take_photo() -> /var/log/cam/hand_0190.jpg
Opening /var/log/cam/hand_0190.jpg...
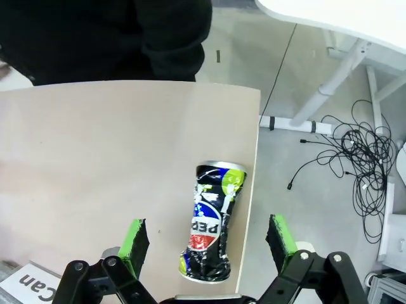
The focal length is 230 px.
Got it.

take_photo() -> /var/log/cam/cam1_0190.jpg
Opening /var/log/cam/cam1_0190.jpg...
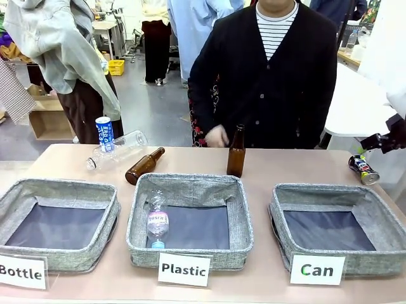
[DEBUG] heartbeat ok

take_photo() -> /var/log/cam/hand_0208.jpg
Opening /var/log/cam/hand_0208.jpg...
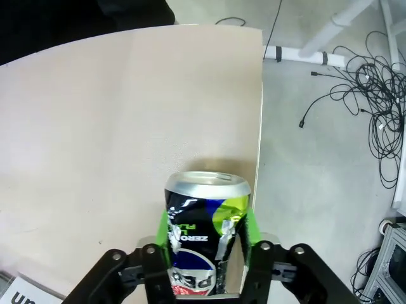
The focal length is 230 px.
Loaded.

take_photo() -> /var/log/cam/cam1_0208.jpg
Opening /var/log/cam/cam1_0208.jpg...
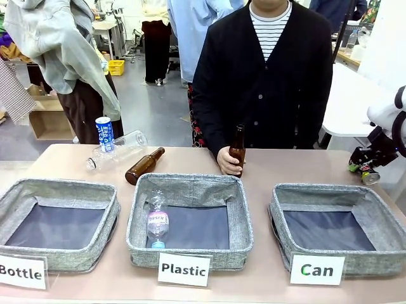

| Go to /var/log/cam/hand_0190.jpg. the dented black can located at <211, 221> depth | 19.8cm |
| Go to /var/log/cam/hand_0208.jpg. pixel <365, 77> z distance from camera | 87.6cm |
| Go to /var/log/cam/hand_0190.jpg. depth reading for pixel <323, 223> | 101.5cm |
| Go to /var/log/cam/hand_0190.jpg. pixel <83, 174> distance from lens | 27.0cm |
